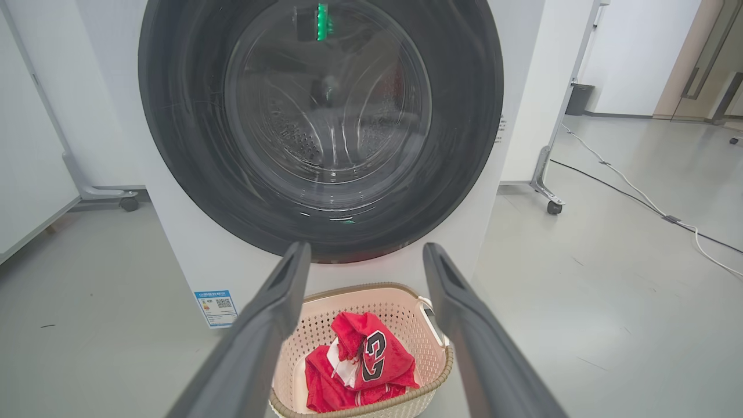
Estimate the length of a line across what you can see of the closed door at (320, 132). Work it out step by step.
Physical size ≈ 45.3 cm
Opposite edges: (151, 132), (496, 132)
Size in pixels = 496 - 151 = 345 px
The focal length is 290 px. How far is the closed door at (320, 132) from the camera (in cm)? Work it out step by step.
Depth = focal length * physical size / size in pixels = 290 * 45.3 / 345 = 38.1 cm
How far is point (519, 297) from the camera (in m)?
0.74
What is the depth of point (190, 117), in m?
0.36
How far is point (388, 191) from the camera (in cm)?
47.9
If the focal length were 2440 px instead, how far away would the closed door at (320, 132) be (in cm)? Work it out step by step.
Depth = focal length * physical size / size in pixels = 2440 * 45.3 / 345 = 320.4 cm
